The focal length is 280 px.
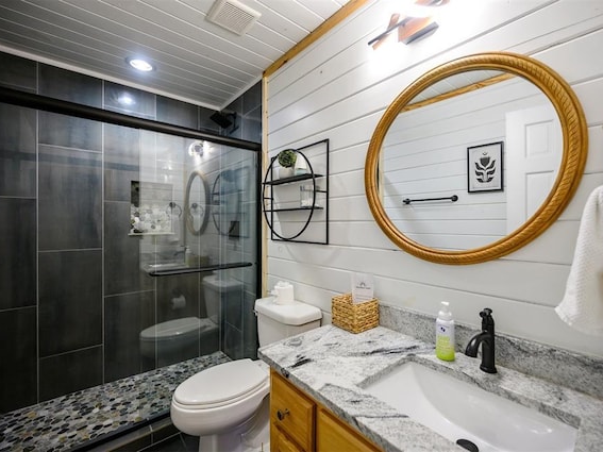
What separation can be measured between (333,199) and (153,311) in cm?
177

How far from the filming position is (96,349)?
212 centimetres

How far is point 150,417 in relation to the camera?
1.77 metres

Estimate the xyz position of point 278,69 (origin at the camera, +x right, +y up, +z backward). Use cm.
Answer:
(-15, 105, -188)

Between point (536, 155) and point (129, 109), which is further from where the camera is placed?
point (129, 109)

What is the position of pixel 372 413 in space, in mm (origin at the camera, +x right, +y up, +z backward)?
(169, -440, -649)

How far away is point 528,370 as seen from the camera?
2.54ft

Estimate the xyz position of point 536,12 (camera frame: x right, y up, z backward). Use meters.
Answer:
(0.69, 0.63, -0.79)

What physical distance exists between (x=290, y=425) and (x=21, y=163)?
231cm

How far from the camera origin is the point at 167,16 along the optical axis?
1498 mm

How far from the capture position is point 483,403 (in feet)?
2.47

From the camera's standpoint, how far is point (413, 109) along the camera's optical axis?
3.58 ft

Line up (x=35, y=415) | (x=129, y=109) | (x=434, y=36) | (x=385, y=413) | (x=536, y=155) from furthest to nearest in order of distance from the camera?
(x=129, y=109) → (x=35, y=415) → (x=434, y=36) → (x=536, y=155) → (x=385, y=413)

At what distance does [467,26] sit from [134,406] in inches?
107

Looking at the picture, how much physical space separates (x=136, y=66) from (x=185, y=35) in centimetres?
59

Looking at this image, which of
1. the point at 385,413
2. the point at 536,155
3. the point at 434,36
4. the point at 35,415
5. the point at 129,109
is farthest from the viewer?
the point at 129,109

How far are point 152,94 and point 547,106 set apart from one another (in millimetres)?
2604

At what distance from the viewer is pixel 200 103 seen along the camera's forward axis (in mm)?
2594

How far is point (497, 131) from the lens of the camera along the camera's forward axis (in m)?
0.86

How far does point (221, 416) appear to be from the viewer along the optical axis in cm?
133

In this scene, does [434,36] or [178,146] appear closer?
[434,36]

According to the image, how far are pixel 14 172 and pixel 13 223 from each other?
33 cm
